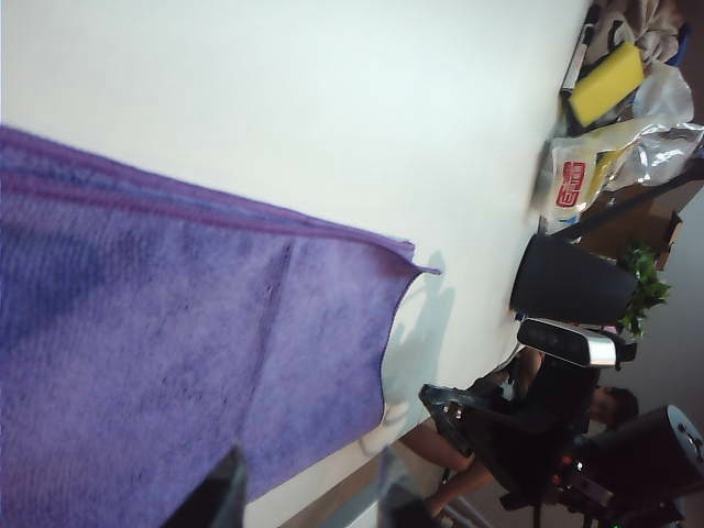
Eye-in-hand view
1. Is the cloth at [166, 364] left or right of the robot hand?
Left
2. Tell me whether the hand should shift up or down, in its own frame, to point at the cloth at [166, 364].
Down
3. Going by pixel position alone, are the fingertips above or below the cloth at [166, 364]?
Below
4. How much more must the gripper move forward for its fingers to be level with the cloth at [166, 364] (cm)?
7.9 cm
